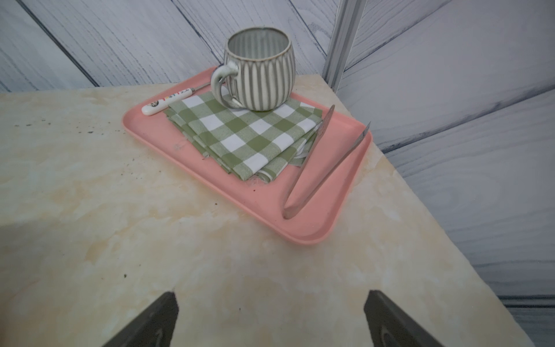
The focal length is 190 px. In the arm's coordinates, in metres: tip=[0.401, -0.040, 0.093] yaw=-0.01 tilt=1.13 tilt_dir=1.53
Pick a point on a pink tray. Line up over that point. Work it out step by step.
Pink tray: pixel (257, 197)
Spot straight below the gripper: (267, 312)
Error right in the image: about -0.014 m
Error up in the image: about 0.096 m
Image right, in the arm's axes = (cos(yaw), sin(yaw)) = (cos(-0.01), sin(-0.01)) = (1.000, -0.010)
Image up, in the arm's axes = (-sin(yaw), cos(yaw)) = (0.010, 1.000)
Move = error right * image right + error up * image up = -0.014 * (1.000, -0.010) + 0.096 * (0.010, 1.000) = (-0.013, 0.096) m
New position = tip + move = (0.401, -0.040) + (-0.013, 0.096) = (0.388, 0.056) m
Length of the move = sqrt((-0.013)^2 + 0.096^2) = 0.097 m
Lined up before the move (within 0.02 m)? 0.097 >= 0.02, so no
